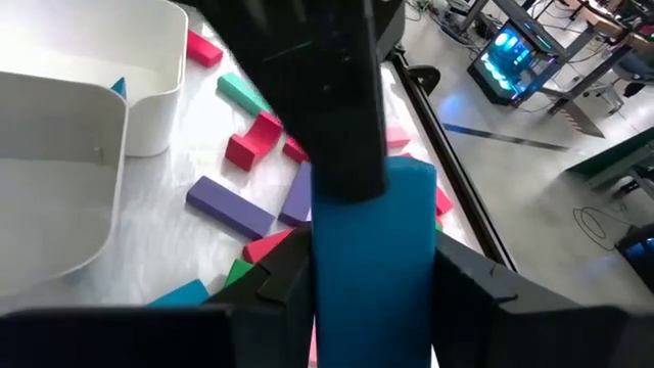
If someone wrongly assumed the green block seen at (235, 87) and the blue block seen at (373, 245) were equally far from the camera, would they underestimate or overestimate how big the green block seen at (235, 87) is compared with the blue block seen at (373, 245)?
Underestimate.

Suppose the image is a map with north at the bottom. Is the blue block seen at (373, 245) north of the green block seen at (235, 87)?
Yes.

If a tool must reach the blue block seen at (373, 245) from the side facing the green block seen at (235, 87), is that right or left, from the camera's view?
Left.

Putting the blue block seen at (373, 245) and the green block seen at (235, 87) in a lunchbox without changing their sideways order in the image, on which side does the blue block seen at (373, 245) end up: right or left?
Right.

